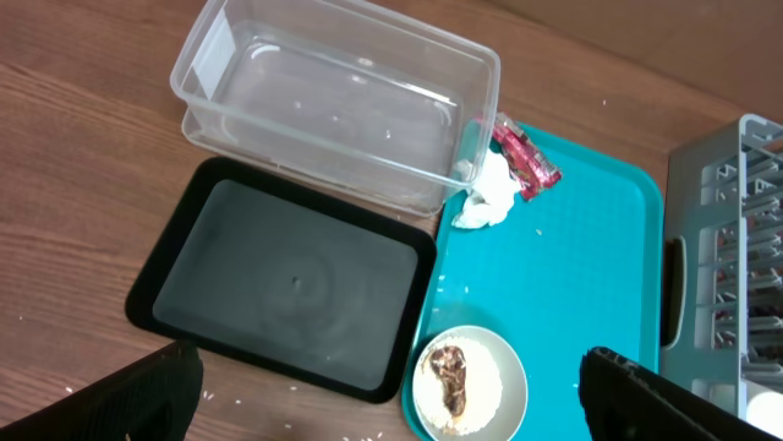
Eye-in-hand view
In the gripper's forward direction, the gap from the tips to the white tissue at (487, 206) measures 36.5 centimetres.
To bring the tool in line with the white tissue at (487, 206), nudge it right.
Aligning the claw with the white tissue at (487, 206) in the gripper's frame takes 11.3 centimetres right and 12.1 centimetres down.
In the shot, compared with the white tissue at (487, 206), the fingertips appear lower.
